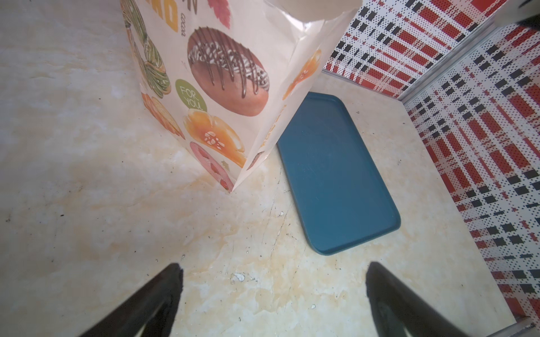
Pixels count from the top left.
TCP to the paper bag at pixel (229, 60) along tool axis: 10.0 cm
wrist-cam vertical offset from the tool axis to the paper bag: 9.0 cm up
the blue tray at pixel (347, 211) lateral position vs fingertips: 15.9 cm right
the paper bag left/right of gripper: Left
jaw tips to the blue tray forward along the approach axis: 25.7 cm
